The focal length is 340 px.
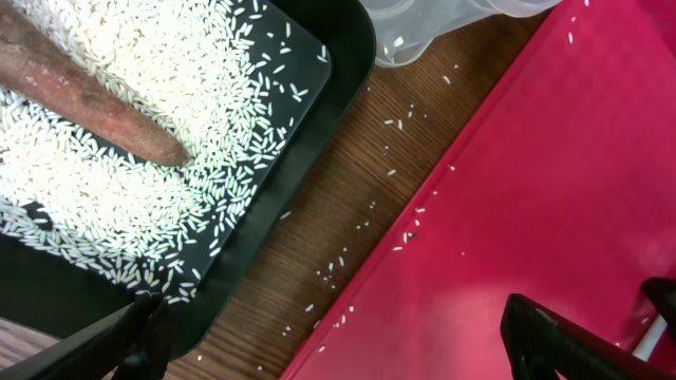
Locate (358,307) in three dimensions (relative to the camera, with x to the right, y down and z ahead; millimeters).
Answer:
(12, 73, 216)

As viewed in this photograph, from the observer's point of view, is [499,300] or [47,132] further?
[499,300]

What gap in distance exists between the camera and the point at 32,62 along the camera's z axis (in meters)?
0.132

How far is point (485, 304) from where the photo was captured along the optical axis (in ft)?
0.795

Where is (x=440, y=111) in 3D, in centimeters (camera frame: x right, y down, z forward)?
(6.4, -5.0, 21.5)

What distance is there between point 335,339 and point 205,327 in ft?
0.288

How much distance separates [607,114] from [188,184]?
0.289 metres

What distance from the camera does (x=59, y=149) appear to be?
0.159 meters

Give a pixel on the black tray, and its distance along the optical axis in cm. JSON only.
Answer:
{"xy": [318, 138], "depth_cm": 16.7}

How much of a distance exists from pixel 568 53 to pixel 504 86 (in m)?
0.056

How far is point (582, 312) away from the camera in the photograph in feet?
0.885

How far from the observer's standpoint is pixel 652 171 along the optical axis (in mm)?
269

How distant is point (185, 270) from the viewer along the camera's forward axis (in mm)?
184

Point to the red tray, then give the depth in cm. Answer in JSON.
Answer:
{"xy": [528, 212], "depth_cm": 24.1}

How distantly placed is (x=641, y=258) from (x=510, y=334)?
0.278m

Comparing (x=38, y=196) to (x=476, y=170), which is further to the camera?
(x=476, y=170)

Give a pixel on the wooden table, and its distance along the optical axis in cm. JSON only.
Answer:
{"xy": [359, 223], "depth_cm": 21.0}

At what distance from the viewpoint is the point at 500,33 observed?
0.717 ft

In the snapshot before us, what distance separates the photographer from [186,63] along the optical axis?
0.168 metres

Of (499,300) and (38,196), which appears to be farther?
(499,300)
